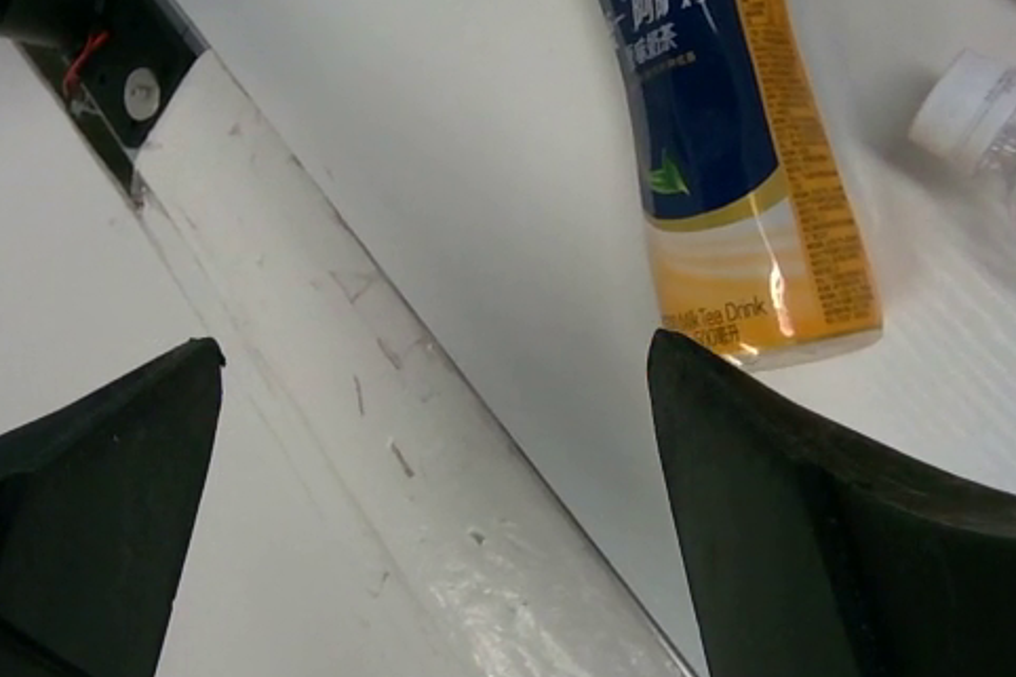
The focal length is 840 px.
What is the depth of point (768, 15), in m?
0.248
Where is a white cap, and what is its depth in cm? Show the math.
Pixel: (981, 93)
Edges: (941, 81), (1002, 127)
Size in pixels = √((1002 - 941)² + (127 - 81)²) = 76 px
True size ≈ 2.0 cm
Distance from the camera = focal length × true size / size in pixels = 840 × 2.0 / 76 = 22.1 cm
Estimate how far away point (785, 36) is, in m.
0.251
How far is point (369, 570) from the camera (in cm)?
39.6
